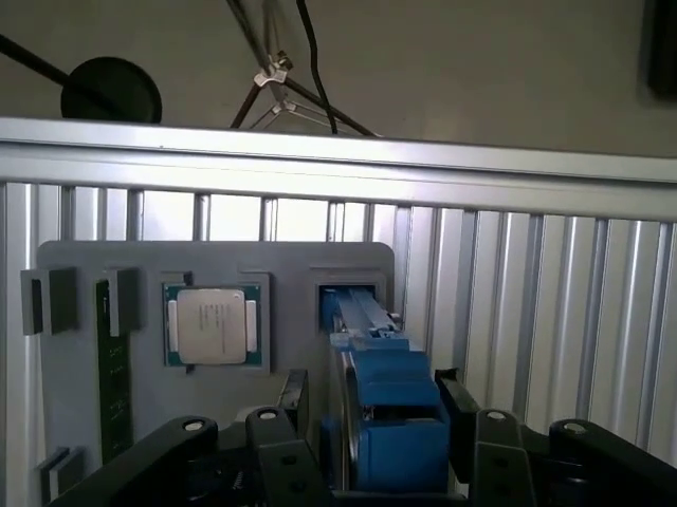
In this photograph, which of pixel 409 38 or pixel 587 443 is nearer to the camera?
pixel 587 443

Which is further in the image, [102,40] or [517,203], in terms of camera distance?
[102,40]

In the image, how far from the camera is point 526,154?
0.248 meters

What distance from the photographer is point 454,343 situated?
0.252 meters

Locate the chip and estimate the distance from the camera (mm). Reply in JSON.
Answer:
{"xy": [217, 324], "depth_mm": 229}

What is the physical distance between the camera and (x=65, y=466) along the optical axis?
0.230 metres

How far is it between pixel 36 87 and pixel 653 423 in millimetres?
1339

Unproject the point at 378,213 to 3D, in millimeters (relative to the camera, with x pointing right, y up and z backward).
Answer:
(24, 27, -248)

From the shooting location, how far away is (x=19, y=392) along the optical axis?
0.248 meters

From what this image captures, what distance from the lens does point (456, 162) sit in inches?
9.73

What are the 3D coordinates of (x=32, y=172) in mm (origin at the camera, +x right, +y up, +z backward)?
(-179, 51, -243)

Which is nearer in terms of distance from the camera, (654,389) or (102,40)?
(654,389)

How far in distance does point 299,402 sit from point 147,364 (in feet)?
0.491

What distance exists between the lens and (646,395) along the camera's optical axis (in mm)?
258

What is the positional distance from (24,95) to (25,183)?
1.061 m

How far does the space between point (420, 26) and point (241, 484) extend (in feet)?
3.768

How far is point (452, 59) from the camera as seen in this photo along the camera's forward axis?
1036 mm

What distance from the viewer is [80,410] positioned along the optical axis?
244 mm
